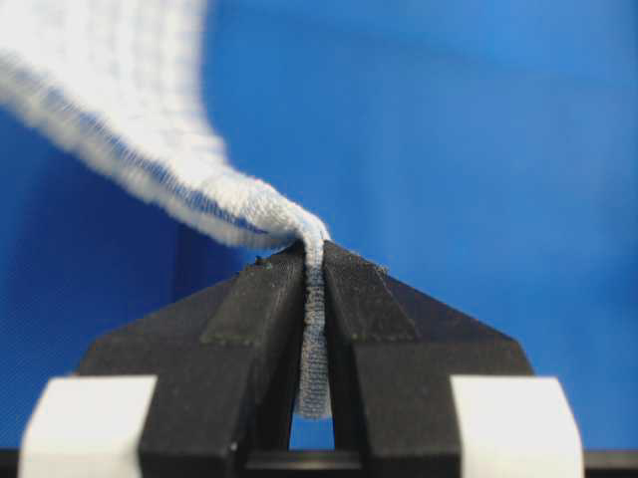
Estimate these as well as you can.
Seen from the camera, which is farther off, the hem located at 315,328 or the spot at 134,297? the spot at 134,297
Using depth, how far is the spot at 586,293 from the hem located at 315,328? 25.6cm
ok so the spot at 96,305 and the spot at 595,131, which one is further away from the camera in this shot the spot at 595,131
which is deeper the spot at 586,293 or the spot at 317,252 the spot at 586,293
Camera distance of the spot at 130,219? 28.3cm
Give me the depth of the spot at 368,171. 32.4cm
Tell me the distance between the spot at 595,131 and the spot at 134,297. 27.7cm
